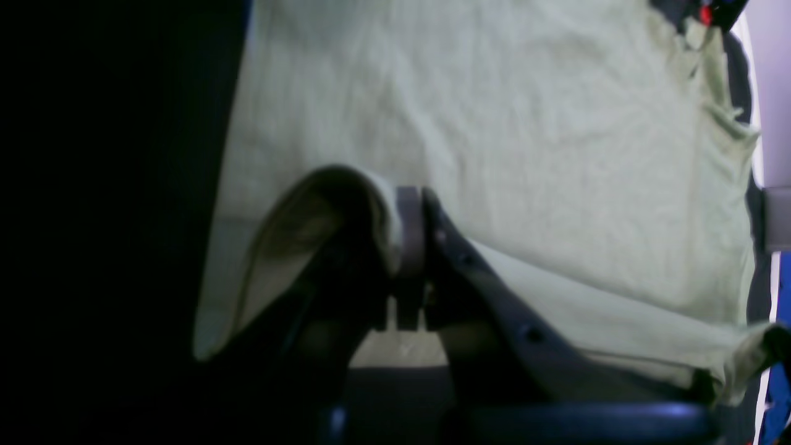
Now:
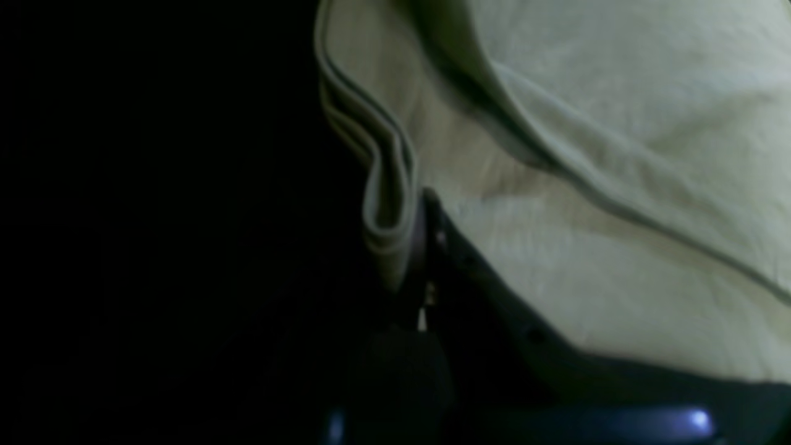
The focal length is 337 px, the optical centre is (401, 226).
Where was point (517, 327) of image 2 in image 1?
on the gripper
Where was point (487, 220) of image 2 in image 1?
out of view
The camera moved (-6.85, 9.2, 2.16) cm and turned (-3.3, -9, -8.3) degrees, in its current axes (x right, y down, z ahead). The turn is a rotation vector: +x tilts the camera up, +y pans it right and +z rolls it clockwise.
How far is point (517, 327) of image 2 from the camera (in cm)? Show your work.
Match in image 1: it moves with the camera, so can't triangulate
Depth ≈ 6.3 cm
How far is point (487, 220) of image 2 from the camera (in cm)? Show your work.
Match in image 1: out of view, so can't triangulate
Depth ≈ 14.1 cm
